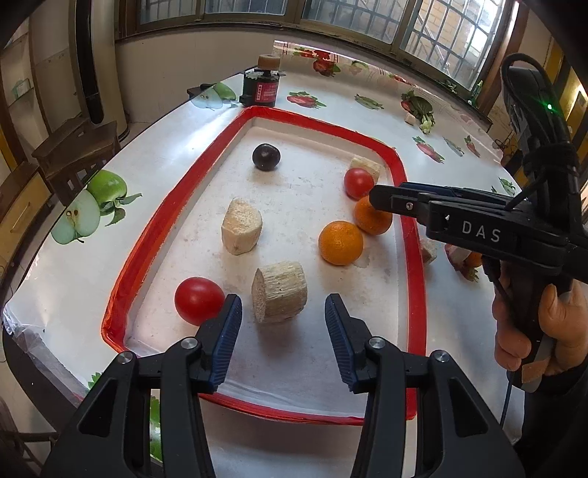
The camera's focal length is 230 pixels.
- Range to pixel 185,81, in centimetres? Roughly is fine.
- approx. 120 centimetres
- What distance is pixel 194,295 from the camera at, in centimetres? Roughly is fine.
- approx. 12 centimetres
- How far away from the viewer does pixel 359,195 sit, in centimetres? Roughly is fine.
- approx. 21 centimetres
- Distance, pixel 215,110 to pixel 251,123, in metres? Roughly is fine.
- approx. 0.07 metres
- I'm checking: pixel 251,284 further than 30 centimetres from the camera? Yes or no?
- no
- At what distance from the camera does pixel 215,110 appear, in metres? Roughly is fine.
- approx. 0.29 metres
